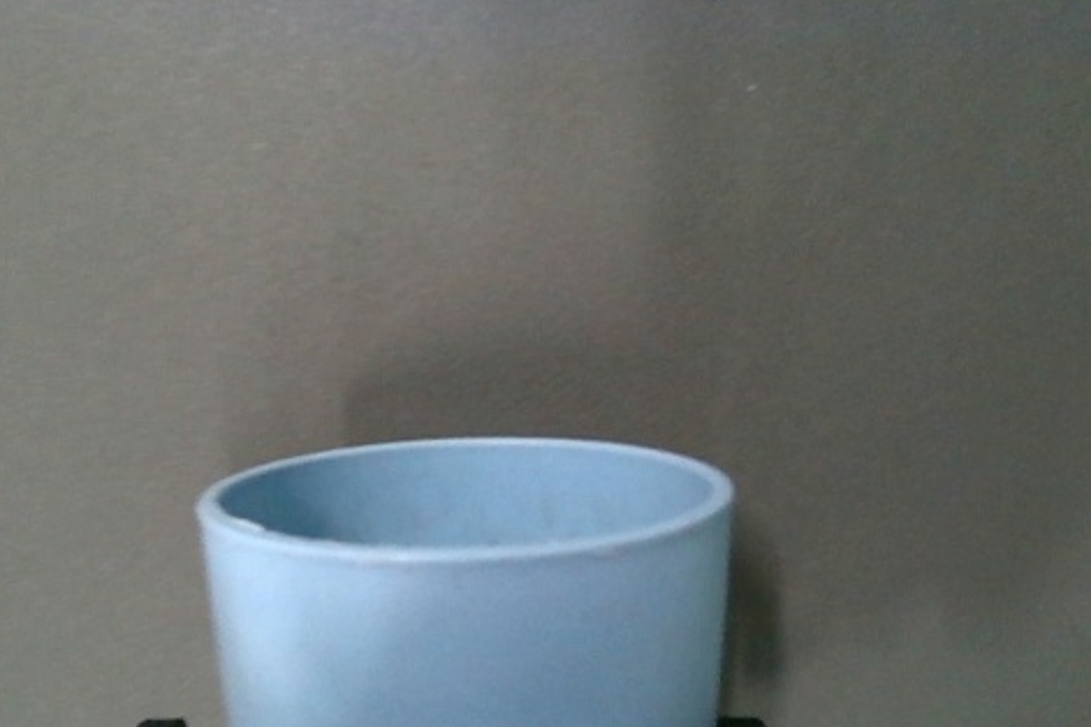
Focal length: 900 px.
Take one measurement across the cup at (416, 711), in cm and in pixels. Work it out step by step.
Real size ~ 7.6 cm
Endpoints: (228, 711), (716, 711)
Apparent size = 716 - 228 = 488 px
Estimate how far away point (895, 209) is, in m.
0.174
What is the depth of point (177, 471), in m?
0.184
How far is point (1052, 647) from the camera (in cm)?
17.5
